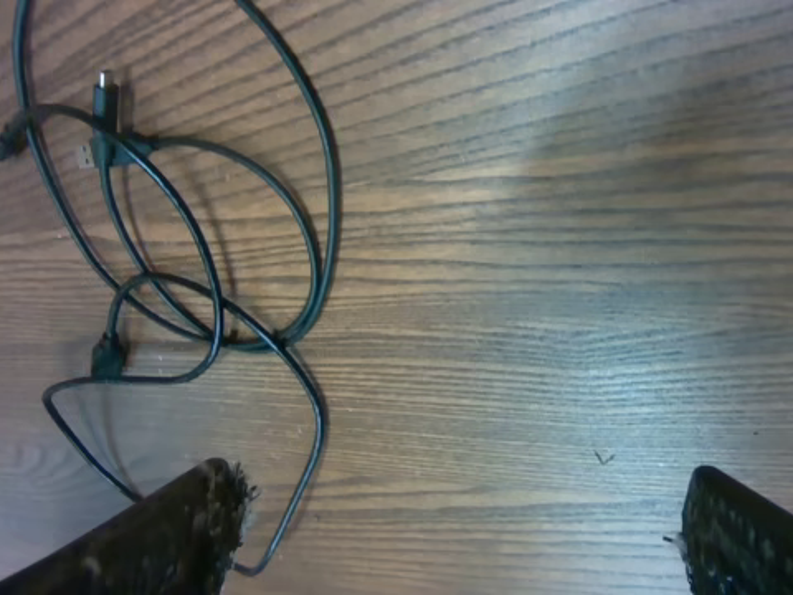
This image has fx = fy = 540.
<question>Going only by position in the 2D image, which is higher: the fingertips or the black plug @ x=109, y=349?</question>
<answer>The black plug @ x=109, y=349</answer>
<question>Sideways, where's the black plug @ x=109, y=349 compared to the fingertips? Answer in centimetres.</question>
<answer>Left by 22.4 cm</answer>
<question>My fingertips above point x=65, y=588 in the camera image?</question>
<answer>Yes</answer>
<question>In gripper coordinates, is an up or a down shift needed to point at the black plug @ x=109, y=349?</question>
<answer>Down</answer>
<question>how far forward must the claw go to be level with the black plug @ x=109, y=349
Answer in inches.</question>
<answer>8.3 in</answer>
